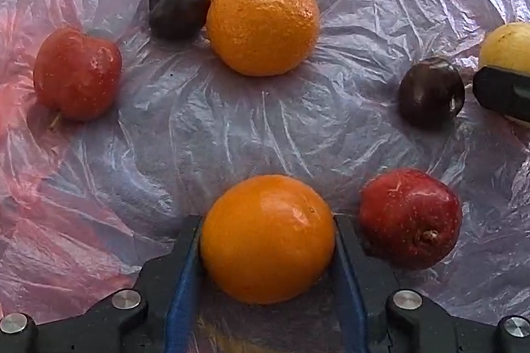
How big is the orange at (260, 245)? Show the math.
Actual size ~ 3.8 cm
Opposite edges: (219, 287), (315, 192)
Size in the image = sqrt((315 - 219)**2 + (287 - 192)**2) = 135 px
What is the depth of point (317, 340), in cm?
10.7
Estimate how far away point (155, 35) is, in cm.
15.2
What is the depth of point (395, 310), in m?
0.07
